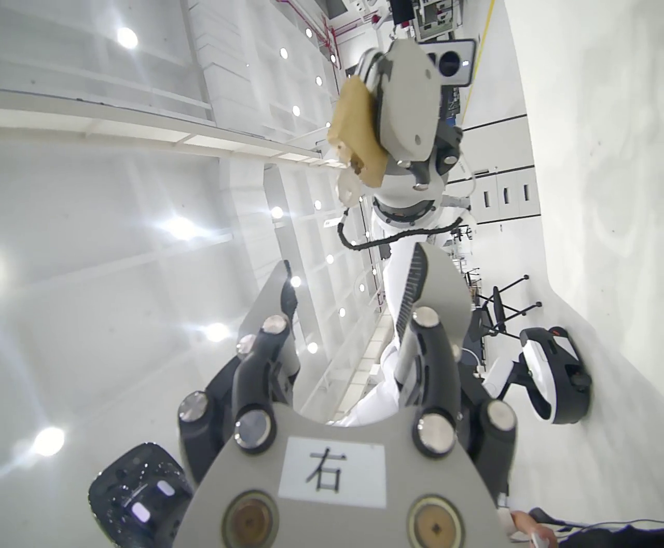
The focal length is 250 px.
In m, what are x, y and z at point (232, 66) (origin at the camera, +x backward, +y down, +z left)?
(-3.509, -2.895, 1.521)

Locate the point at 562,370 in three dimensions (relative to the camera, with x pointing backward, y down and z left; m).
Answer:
(-1.274, 0.574, -1.212)

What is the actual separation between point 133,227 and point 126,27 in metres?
2.36

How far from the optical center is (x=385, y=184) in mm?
196

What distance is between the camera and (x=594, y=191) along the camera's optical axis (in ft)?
0.94

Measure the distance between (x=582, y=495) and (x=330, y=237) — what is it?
498.3 cm

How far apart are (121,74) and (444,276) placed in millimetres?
4020

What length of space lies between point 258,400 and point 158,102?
13.165ft

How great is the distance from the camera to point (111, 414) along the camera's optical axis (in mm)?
2267

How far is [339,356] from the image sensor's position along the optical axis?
5.24 meters

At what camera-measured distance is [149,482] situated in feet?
1.53

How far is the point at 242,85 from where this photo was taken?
365.4 centimetres

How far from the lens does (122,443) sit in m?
2.30

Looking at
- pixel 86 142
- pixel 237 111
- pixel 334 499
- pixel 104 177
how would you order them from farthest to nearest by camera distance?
pixel 237 111 → pixel 104 177 → pixel 86 142 → pixel 334 499

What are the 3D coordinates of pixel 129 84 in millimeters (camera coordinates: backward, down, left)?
(-2546, -1994, 2299)

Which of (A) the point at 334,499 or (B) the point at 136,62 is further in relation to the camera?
(B) the point at 136,62

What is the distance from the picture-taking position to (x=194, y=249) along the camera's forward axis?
3.15m

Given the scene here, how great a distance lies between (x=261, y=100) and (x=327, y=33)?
3091mm

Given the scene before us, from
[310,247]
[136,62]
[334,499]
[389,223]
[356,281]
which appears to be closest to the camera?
[334,499]

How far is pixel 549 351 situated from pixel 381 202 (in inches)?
66.92

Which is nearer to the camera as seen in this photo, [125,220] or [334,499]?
[334,499]

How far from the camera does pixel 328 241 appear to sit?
554.8 centimetres
